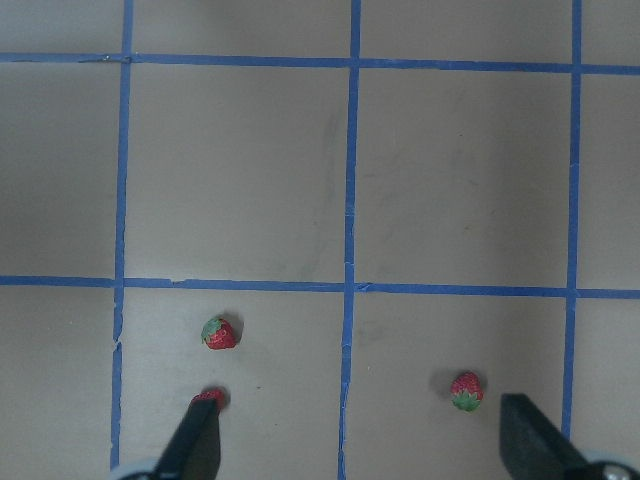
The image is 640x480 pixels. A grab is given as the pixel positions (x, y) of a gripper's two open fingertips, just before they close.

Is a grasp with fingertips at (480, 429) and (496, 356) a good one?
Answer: No

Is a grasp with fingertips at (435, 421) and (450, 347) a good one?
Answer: No

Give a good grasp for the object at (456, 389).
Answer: [[443, 406], [484, 370]]

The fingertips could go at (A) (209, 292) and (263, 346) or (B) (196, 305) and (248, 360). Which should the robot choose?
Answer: B

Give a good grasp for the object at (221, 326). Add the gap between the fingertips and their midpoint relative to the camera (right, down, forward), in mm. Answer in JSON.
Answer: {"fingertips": [[203, 313], [242, 351]], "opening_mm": 57, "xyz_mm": [-103, 95, 485]}

